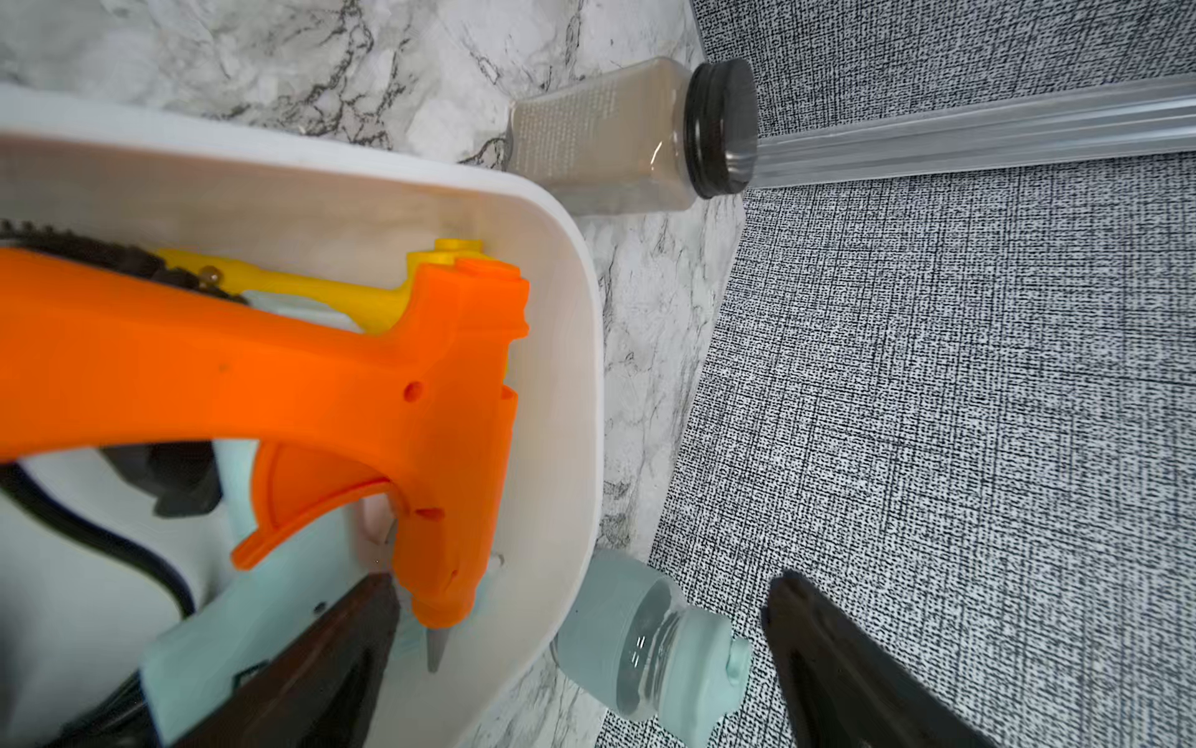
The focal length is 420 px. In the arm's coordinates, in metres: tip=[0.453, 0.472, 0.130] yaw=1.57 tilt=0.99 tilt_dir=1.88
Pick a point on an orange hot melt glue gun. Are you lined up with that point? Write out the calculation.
Orange hot melt glue gun: pixel (139, 362)
Spot straight below the gripper: (337, 467)
Gap right in the picture ≈ -0.057 m
Gap up in the picture ≈ 0.057 m
Picture right, in the arm's axes = (cos(yaw), sin(yaw)) = (cos(1.57), sin(1.57)) = (0.001, 1.000)
Picture up, in the arm's axes = (-sin(yaw), cos(yaw)) = (-1.000, 0.001)
Move = gap right × picture right + gap up × picture up = -0.057 × (0.001, 1.000) + 0.057 × (-1.000, 0.001) = (-0.057, -0.057) m
New position = tip + move = (0.453, 0.472) + (-0.057, -0.057) = (0.396, 0.415) m
Length of the move = √((-0.057)² + (-0.057)²) = 0.081 m
Lined up (within 0.02 m)? 0.081 ≥ 0.02, so no
